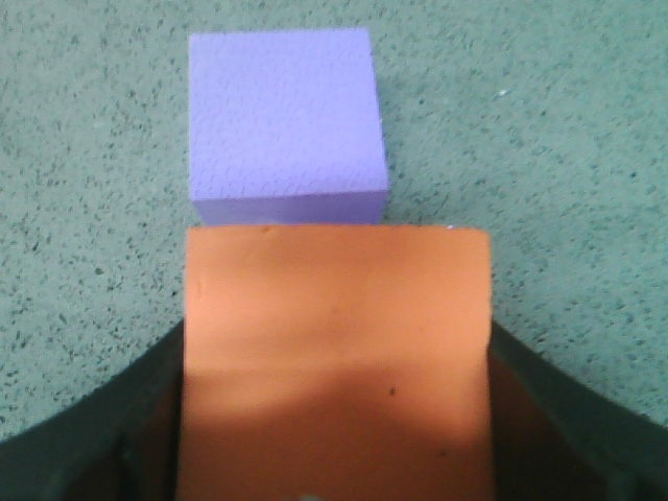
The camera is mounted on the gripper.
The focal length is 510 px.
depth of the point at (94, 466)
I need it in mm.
I'd say 63 millimeters.
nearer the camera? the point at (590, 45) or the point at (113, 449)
Should be the point at (113, 449).
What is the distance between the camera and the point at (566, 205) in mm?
The point at (566, 205) sits about 220 millimeters away.
